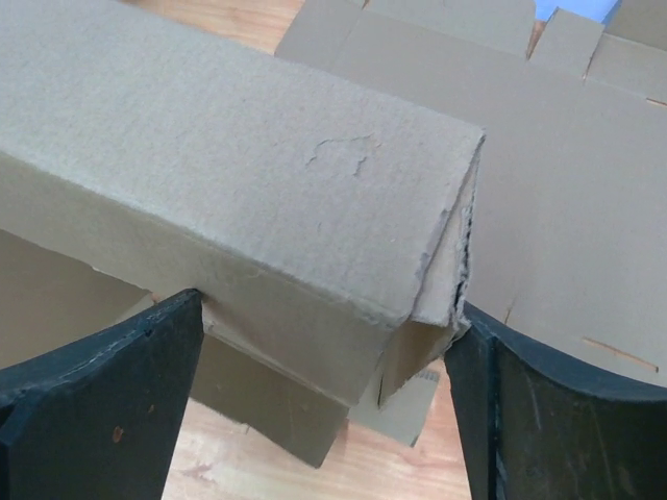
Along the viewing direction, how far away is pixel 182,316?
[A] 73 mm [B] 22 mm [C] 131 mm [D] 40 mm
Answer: [C] 131 mm
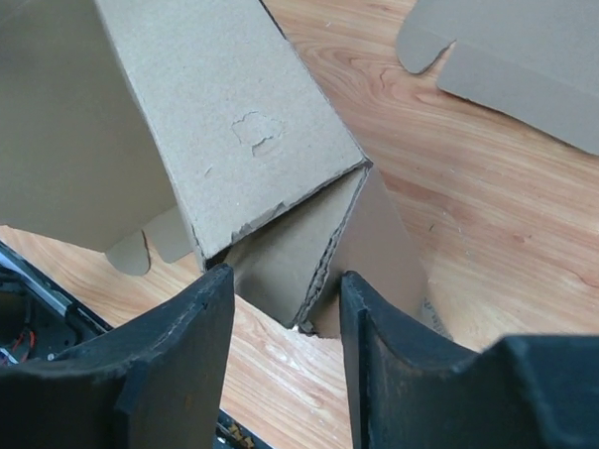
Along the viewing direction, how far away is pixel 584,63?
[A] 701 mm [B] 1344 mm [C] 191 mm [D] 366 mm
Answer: [D] 366 mm
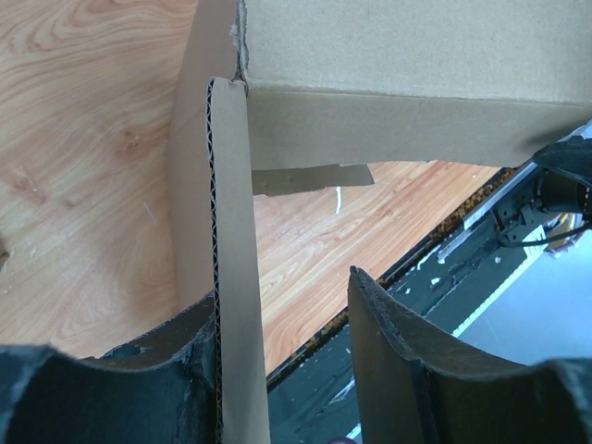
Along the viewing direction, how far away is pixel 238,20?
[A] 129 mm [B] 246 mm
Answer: [A] 129 mm
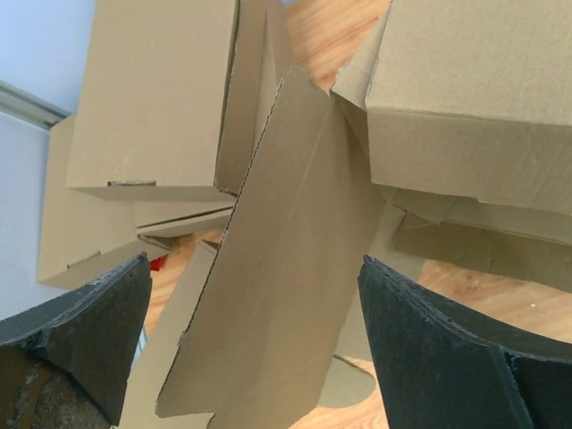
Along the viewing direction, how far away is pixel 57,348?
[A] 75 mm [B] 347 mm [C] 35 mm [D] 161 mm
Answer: [A] 75 mm
